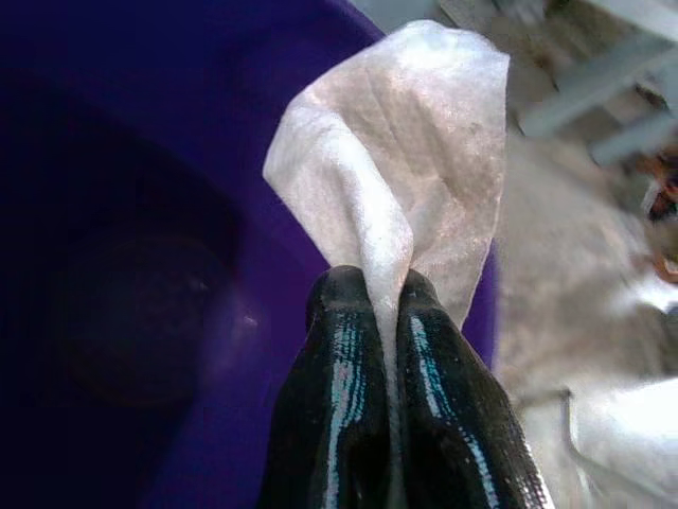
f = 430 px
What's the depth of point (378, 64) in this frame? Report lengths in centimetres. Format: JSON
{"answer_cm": 12.0}
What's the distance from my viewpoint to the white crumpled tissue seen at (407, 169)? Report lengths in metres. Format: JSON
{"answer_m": 0.121}
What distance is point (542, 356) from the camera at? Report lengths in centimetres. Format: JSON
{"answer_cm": 102.6}
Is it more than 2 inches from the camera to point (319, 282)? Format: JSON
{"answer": true}
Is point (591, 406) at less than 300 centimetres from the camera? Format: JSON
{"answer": true}
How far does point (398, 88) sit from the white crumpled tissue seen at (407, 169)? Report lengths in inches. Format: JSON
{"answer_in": 0.9}
